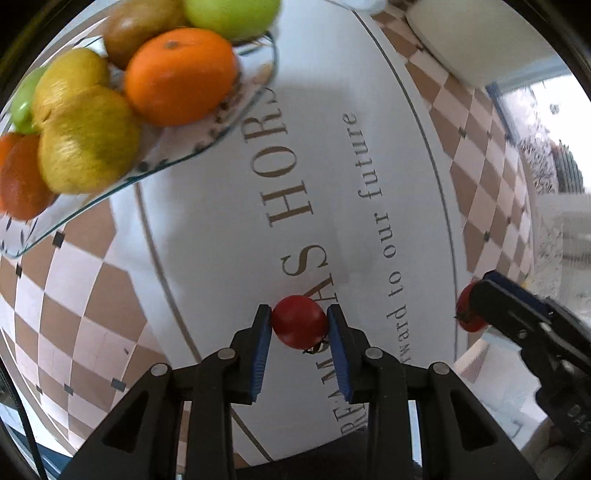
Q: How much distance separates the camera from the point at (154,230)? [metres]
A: It's 0.12 m away.
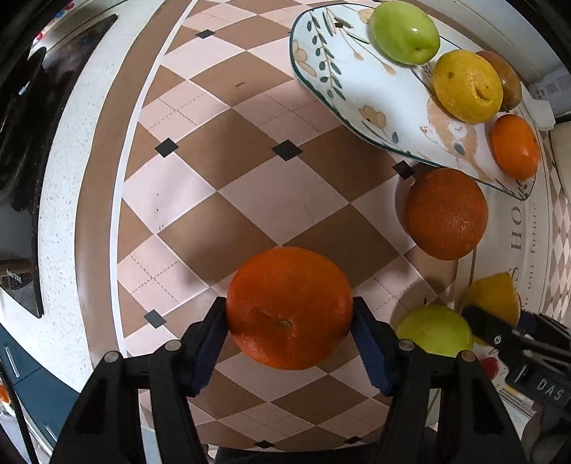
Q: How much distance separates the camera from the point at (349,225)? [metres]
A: It's 0.14 m away.
